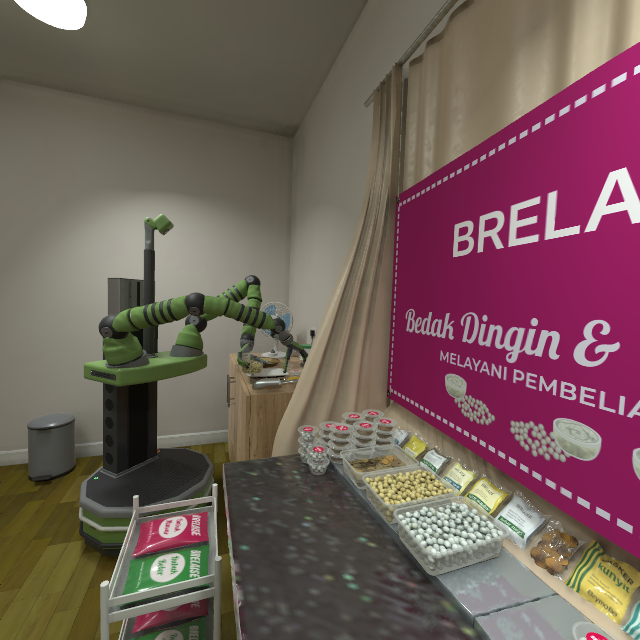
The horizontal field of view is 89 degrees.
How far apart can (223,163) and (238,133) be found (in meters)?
0.28

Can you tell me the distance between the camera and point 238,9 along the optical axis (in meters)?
1.55

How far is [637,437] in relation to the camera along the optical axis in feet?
1.48

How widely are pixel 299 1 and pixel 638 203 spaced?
69.53 inches

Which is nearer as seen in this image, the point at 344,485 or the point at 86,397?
the point at 344,485

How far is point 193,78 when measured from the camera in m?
2.05

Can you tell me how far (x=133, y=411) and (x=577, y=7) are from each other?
216.3cm

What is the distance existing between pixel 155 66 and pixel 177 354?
1.75m

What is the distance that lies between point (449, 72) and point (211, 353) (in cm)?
236.2

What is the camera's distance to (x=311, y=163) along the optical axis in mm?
2269

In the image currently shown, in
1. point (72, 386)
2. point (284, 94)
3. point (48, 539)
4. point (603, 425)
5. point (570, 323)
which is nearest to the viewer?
point (603, 425)

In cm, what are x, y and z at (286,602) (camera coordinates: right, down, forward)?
(-5.1, 43.4, 49.6)

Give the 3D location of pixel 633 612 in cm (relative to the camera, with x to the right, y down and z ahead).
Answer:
(44.3, 41.4, 45.6)

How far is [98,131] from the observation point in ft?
7.57

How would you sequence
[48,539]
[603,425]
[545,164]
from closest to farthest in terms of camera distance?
[603,425], [545,164], [48,539]

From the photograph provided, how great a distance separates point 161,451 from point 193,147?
221.7cm

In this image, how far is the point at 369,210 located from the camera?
118.4 centimetres

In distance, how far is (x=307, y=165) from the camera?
236.0 cm

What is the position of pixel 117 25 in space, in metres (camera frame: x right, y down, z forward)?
(-1.046, -1.522, 1.667)

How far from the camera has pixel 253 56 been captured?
6.065ft

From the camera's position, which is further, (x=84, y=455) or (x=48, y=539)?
(x=84, y=455)

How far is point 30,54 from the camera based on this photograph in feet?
6.21
